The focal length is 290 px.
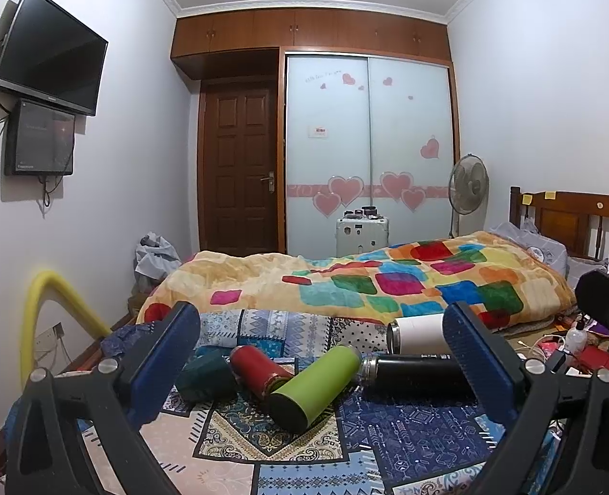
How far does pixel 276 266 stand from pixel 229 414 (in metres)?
0.84

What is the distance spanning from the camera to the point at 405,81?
212.3cm

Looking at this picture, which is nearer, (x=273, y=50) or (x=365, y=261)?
(x=365, y=261)

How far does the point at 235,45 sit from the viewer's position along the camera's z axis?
202.0 centimetres

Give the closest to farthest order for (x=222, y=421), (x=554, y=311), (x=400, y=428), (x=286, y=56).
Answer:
(x=400, y=428) → (x=222, y=421) → (x=554, y=311) → (x=286, y=56)

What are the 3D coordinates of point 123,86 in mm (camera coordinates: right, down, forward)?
(-1207, -1007, 1432)

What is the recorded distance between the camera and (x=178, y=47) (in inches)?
78.82

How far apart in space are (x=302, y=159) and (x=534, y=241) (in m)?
1.78

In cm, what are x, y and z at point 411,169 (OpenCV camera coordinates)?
(89.6, -64.3, 228.2)

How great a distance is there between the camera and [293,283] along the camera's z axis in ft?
2.90

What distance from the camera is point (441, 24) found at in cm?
196.1

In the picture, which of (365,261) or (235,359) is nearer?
(235,359)

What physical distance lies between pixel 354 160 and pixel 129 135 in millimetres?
1730

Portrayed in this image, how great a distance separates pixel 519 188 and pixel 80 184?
256.5 centimetres

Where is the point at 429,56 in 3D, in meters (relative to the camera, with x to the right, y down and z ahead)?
(1.111, -1.698, 2.051)

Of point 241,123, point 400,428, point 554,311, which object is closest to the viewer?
point 400,428

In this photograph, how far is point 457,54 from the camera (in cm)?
192.2

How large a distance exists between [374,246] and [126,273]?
1700 mm

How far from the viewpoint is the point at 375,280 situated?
0.99 metres

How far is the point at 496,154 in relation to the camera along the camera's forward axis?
1.71m

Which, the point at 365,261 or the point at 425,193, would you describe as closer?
the point at 365,261

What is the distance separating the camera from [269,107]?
2.73 metres

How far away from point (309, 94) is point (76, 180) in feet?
6.06
